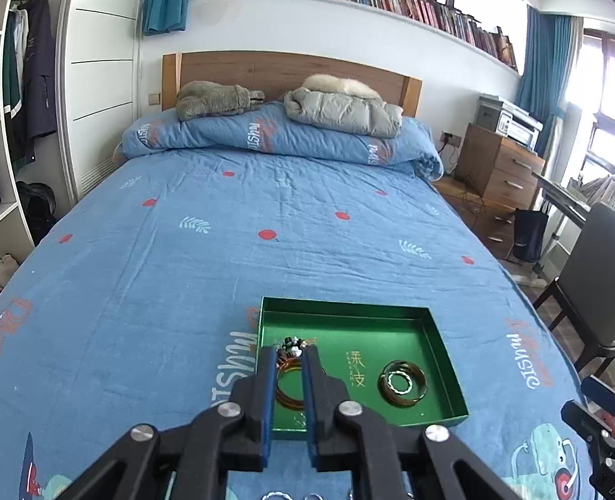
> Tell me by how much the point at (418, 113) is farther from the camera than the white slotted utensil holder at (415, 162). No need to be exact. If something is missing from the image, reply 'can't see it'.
can't see it
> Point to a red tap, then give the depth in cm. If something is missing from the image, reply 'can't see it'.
can't see it
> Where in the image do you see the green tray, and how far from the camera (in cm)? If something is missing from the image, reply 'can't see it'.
(442, 351), 41 centimetres
